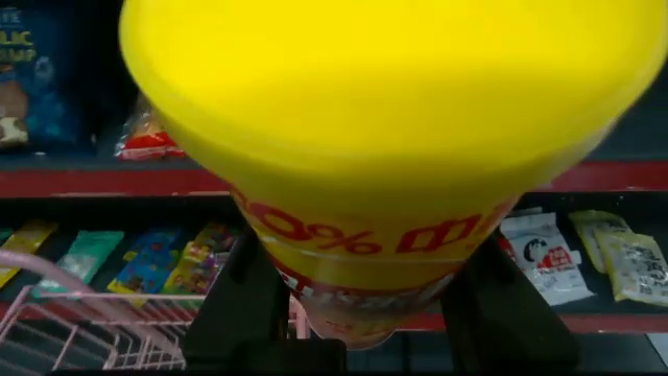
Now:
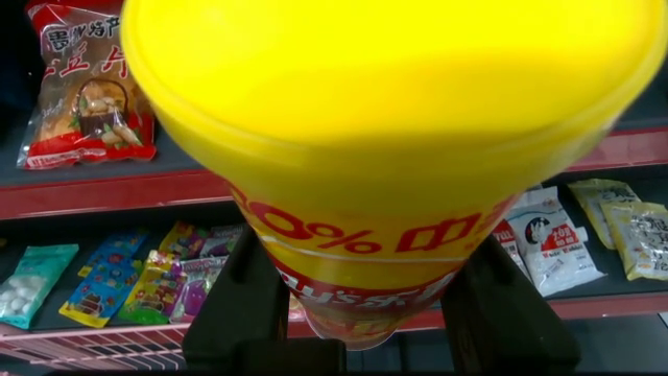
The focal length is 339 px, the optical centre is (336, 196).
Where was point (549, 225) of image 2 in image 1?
[546, 246]
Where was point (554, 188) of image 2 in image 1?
[553, 214]
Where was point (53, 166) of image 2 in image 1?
[143, 158]
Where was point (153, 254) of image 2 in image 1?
[190, 245]
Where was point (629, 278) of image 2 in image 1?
[617, 299]
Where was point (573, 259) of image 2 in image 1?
[566, 278]
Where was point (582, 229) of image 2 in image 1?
[577, 252]
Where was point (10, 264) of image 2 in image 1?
[65, 244]
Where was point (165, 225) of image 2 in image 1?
[201, 221]
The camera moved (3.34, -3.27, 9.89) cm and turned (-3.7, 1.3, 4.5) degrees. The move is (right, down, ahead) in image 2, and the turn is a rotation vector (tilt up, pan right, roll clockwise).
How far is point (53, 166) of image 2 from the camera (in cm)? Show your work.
Same point in image 1: (143, 158)
Lens distortion: small
Corrected for the turn = (143, 158) rotated by (3.7, -1.3, -4.5) degrees = (128, 151)
Disparity in x = 128 - 53 = 75 px
Pixels from centre = 128 - 336 = -208 px
Depth = (focal length · move right - pixels from centre · move ahead) / disparity = (339 · 3.34 - (-208) · 9.89) / 75 = (1132.26 - (-2057.12)) / 75 = 3189.38 / 75 = 42.5 cm
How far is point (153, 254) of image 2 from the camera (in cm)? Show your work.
Same point in image 1: (190, 245)
Lens distortion: small
Corrected for the turn = (190, 245) rotated by (3.7, -1.3, -4.5) degrees = (186, 235)
Disparity in x = 186 - 153 = 33 px
Pixels from centre = 186 - 336 = -150 px
Depth = (focal length · move right - pixels from centre · move ahead) / disparity = (339 · 3.34 - (-150) · 9.89) / 33 = (1132.26 - (-1483.5)) / 33 = 2615.76 / 33 = 79.3 cm
